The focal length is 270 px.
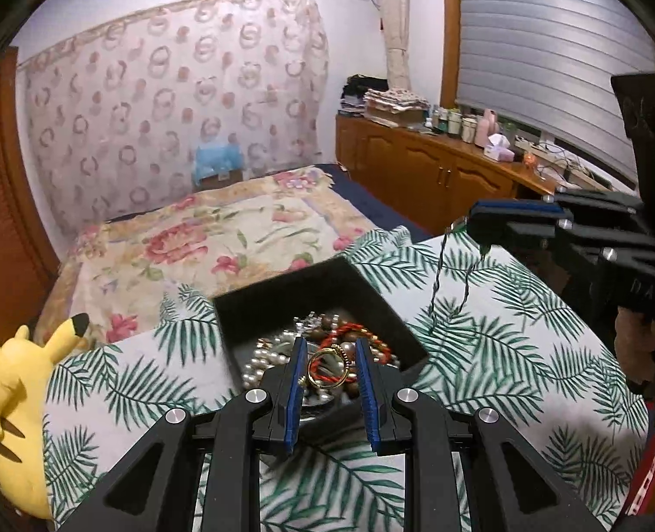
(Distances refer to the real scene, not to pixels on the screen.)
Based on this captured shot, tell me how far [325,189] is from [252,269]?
63.3cm

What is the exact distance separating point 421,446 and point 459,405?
6.97 inches

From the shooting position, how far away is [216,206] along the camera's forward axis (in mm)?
1094

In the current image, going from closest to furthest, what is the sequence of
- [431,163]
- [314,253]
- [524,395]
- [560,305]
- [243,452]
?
[243,452] → [524,395] → [560,305] → [314,253] → [431,163]

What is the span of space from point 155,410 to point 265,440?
7.52 inches

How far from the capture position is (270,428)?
6.7 cm

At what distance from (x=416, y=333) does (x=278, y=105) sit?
76.79 inches

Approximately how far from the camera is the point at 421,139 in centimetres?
133.5

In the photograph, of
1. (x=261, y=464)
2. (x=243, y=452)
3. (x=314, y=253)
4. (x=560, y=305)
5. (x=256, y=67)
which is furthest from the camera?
(x=256, y=67)

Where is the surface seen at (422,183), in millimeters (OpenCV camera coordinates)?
(549, -486, 1440)

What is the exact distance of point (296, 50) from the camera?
1470 mm

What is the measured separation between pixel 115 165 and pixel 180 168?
50.4 cm

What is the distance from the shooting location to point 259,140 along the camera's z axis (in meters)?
1.777

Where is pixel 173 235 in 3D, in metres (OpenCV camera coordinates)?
(-0.606, -0.125, 0.930)

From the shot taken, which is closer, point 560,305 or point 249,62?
point 560,305

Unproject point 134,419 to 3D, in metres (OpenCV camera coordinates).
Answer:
(-0.174, 0.134, 0.162)

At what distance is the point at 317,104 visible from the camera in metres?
1.808

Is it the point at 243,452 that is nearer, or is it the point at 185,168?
the point at 243,452

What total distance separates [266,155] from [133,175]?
1.014 m

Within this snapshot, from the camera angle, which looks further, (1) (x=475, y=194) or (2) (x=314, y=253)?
(1) (x=475, y=194)

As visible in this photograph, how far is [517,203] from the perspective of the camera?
0.357 feet

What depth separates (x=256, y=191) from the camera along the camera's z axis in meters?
1.193

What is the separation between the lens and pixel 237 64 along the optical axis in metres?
1.375
